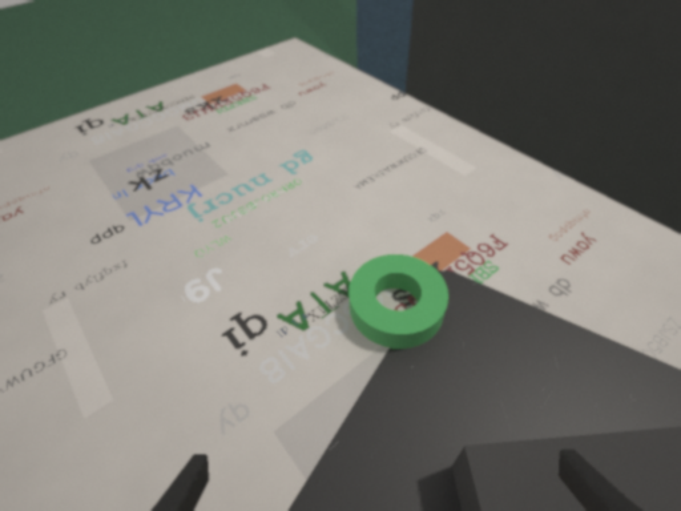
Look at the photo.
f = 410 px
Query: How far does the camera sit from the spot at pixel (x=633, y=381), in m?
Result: Looks like 0.250 m.
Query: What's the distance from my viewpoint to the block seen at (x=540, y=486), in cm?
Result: Its depth is about 18.3 cm.
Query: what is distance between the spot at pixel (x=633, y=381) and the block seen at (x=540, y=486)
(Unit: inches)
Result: Close to 4.5 in.
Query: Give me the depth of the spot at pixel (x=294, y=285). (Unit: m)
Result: That's 0.308 m.
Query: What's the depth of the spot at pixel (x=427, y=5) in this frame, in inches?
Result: Depth: 28.0 in.
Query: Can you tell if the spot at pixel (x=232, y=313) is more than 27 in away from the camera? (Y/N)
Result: N
